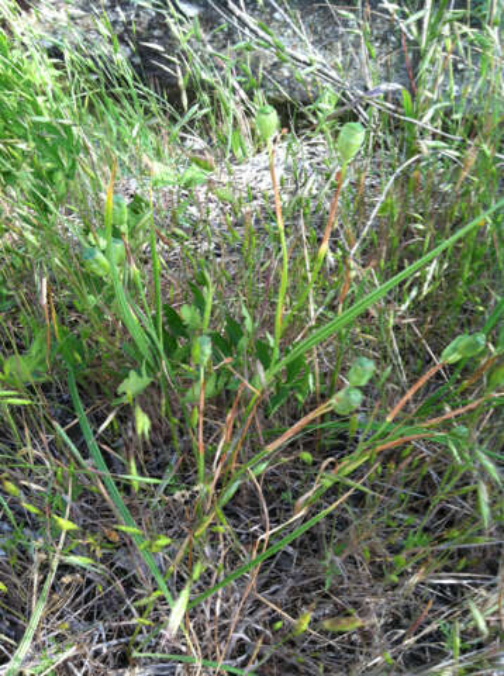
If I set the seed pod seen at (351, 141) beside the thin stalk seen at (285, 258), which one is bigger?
the thin stalk

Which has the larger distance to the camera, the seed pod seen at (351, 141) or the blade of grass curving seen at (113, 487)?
the blade of grass curving

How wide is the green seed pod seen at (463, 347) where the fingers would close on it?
approximately 10 millimeters

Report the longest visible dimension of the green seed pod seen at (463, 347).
approximately 21 millimeters

